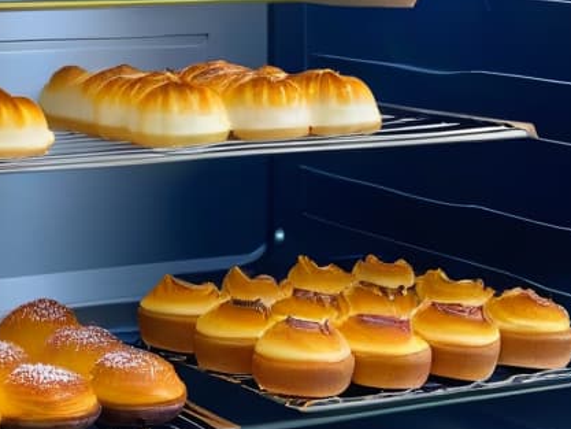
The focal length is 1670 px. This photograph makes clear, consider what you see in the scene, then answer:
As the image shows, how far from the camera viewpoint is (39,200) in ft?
5.62

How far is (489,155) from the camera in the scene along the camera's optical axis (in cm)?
171

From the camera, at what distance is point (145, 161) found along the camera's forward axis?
1350 millimetres

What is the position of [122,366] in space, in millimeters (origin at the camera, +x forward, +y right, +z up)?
(1363, -132, -123)

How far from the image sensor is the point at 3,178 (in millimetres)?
1686

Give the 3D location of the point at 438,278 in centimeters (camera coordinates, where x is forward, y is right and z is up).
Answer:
(162, 15, -6)

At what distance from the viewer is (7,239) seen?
5.58ft

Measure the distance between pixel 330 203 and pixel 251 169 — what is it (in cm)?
10

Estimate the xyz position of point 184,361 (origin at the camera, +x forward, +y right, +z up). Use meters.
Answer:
(1.58, -0.10, -0.14)

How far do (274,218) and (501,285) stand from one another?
0.30m

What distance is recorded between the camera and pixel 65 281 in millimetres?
1741

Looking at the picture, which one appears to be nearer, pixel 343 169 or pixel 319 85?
pixel 319 85

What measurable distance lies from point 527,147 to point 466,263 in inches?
6.5

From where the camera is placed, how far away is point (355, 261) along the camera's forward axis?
187 centimetres

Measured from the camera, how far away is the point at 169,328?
5.17ft

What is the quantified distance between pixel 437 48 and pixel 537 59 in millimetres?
153

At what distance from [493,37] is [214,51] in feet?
1.02

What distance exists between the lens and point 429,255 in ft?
5.90

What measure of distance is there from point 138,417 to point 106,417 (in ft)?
0.09
